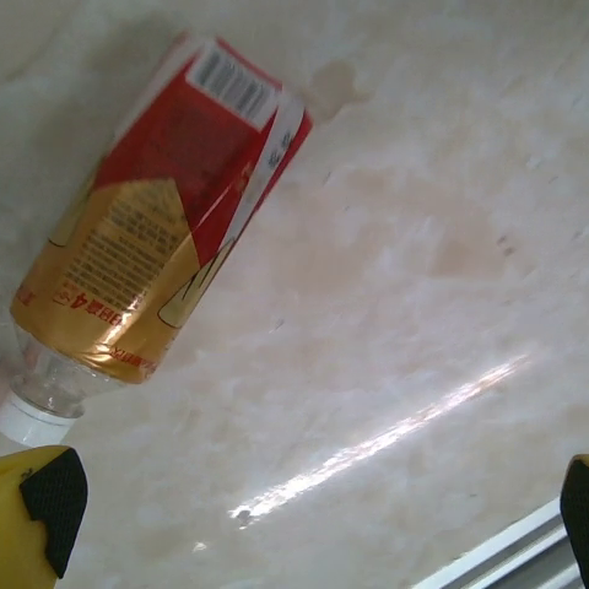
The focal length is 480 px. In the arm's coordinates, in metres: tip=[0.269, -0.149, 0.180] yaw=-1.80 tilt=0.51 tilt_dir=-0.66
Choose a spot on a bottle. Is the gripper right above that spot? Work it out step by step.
Bottle: at (203, 146)
Where the gripper would land: (250, 363)
Offset right in the picture ≈ -0.025 m
Offset up in the picture ≈ 0.093 m
Picture right, in the arm's axes = (cos(yaw), sin(yaw)) = (cos(-1.80), sin(-1.80)) = (-0.227, -0.974)
Picture up, in the arm's axes = (-sin(yaw), cos(yaw)) = (0.974, -0.227)
Move = offset right * picture right + offset up * picture up = -0.025 * (-0.227, -0.974) + 0.093 * (0.974, -0.227) = (0.096, 0.003) m
Target = tip + move = (0.269, -0.149) + (0.096, 0.003) = (0.365, -0.146) m
Distance to move = sqrt(0.096^2 + 0.003^2) = 0.096 m
Lined up (within 0.02 m)? 0.096 >= 0.02, so no
